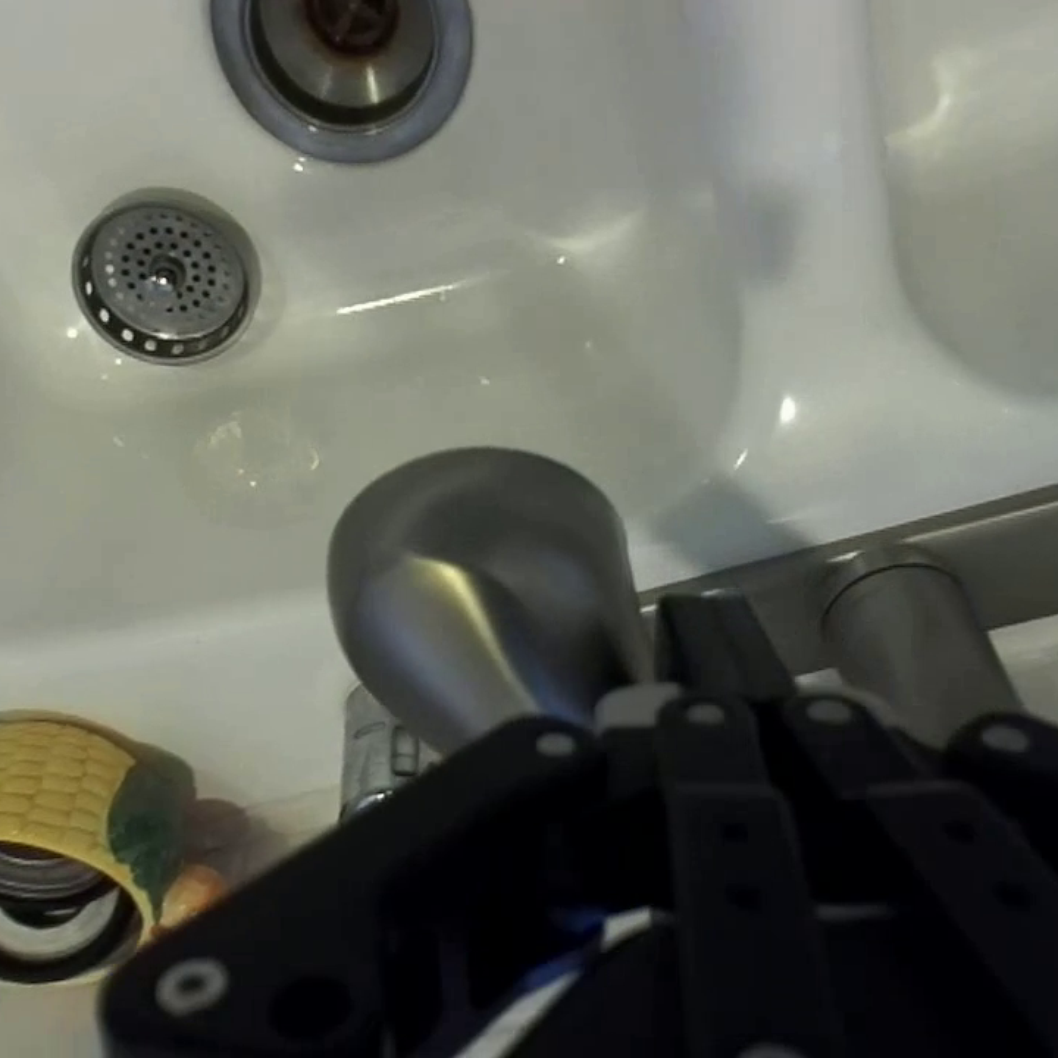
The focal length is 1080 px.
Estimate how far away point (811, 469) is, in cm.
39.9
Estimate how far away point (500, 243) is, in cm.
54.2
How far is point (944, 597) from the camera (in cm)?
37.9
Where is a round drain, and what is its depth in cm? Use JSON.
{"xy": [163, 254], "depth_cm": 52.4}
